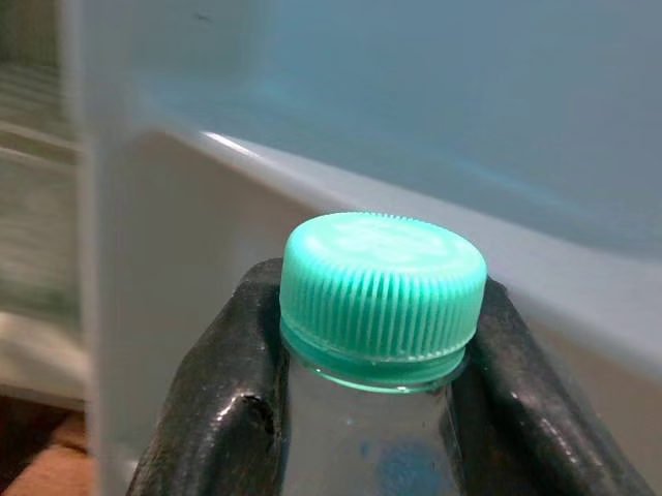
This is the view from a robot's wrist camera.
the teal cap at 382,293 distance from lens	5.8 cm
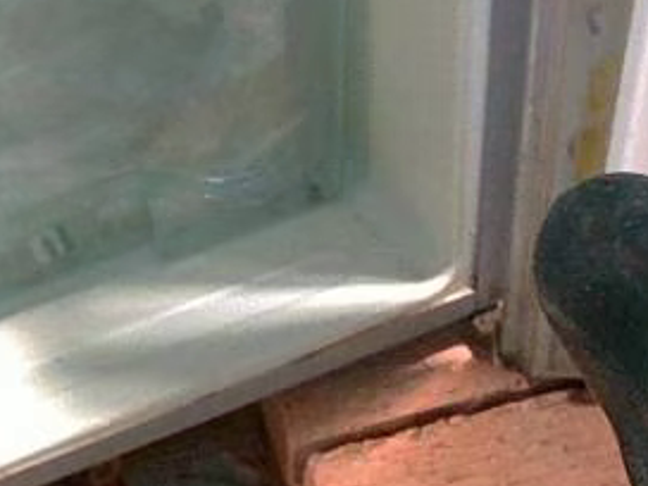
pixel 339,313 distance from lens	52.4 cm
